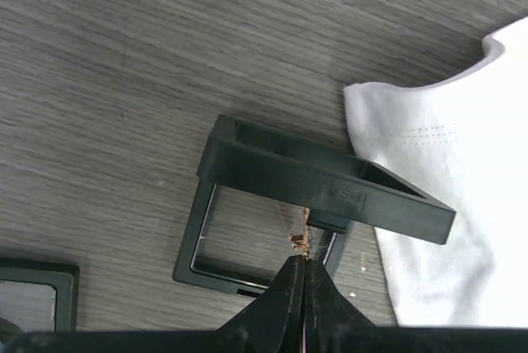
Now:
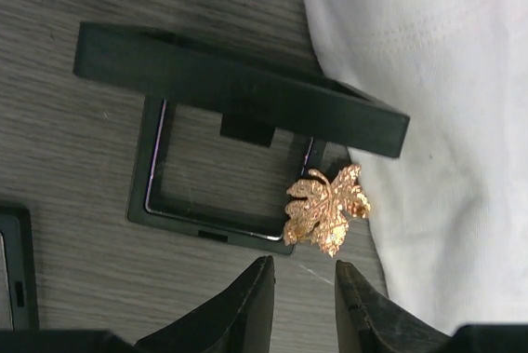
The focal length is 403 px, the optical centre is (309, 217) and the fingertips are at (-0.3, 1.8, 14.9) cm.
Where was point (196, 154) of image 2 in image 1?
[237, 218]
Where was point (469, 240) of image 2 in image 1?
[479, 302]
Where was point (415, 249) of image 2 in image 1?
[430, 307]
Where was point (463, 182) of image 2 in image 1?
[476, 250]
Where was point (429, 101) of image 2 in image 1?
[452, 185]
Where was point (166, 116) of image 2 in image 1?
[217, 188]
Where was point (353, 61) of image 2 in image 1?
[385, 146]
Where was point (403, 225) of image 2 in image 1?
[420, 286]
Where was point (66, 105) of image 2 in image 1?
[126, 174]
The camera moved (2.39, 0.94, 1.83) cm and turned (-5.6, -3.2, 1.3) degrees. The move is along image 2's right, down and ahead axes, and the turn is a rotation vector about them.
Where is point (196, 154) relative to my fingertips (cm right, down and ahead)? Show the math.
Same point in image 1: (237, 218)
Lens distortion: small
With the camera's turn undone = (237, 218) rotated by (5.6, 3.2, -1.3) degrees = (259, 180)
Disparity in x = 259 - 196 = 63 px
Pixels from centre = 259 - 309 = -50 px
Depth = (focal length * move right - pixels from centre * move ahead) / disparity = (403 * 2.39 - (-50) * 1.83) / 63 = (963.17 - (-91.5)) / 63 = 1054.67 / 63 = 16.7 cm
Right of the camera = (x - centre x) * depth / focal length = (196 - 309) * 16.7 / 403 = -4.7 cm
Down from the camera = (y - centre y) * depth / focal length = (154 - 217) * 16.7 / 403 = -2.6 cm
From the fingertips = (right, down, depth) - fingertips = (-4.7, -2.6, 16.7) - (-0.3, 1.8, 14.9) = (-4.4, -4.4, 1.8) cm
Would closing now pinch that exact spot? no
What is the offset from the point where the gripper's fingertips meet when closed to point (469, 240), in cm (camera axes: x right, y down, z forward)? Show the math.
Same point in image 1: (479, 302)
Lens distortion: small
With the camera's turn undone = (479, 302) rotated by (5.6, 3.2, -1.3) degrees = (505, 259)
Disparity in x = 505 - 469 = 36 px
Pixels from centre = 505 - 309 = 196 px
Depth = (focal length * move right - pixels from centre * move ahead) / disparity = (403 * 2.39 - 196 * 1.83) / 36 = (963.17 - 358.68) / 36 = 604.49 / 36 = 16.8 cm
Right of the camera = (x - centre x) * depth / focal length = (469 - 309) * 16.8 / 403 = 6.7 cm
Down from the camera = (y - centre y) * depth / focal length = (240 - 217) * 16.8 / 403 = 1.0 cm
From the fingertips = (right, down, depth) - fingertips = (6.7, 1.0, 16.8) - (-0.3, 1.8, 14.9) = (7.0, -0.8, 1.9) cm
Would closing now pinch that exact spot? no
